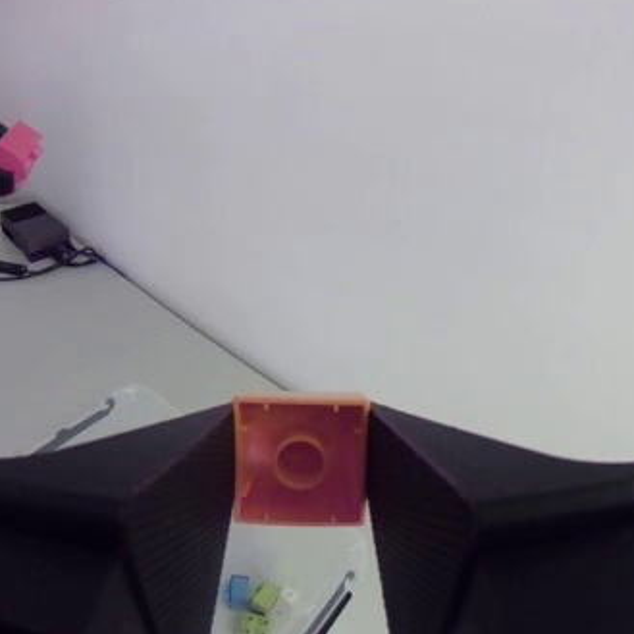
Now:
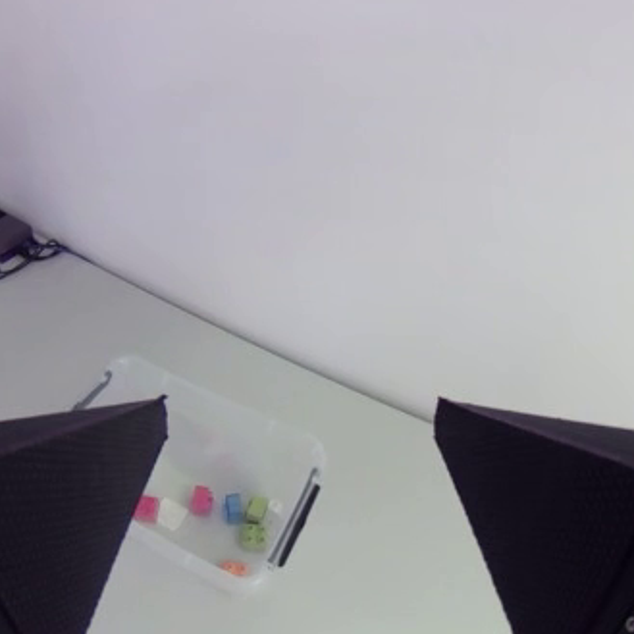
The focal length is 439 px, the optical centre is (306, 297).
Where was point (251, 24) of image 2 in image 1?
[338, 20]
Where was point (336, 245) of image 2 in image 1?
[409, 292]
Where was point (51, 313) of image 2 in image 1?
[70, 324]
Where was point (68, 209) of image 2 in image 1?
[110, 216]
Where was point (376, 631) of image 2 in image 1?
out of view
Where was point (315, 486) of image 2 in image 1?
[346, 594]
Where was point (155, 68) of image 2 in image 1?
[223, 65]
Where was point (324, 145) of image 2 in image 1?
[411, 168]
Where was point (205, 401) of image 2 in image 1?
hidden
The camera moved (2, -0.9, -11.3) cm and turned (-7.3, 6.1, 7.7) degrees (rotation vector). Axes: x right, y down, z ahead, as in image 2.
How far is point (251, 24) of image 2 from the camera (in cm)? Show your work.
Same point in image 1: (338, 20)
Lens distortion: too large to triangulate
Estimated depth ≈ 51.4 cm
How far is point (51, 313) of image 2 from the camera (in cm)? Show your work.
Same point in image 1: (70, 324)
Lens distortion: too large to triangulate
Estimated depth ≈ 78.4 cm
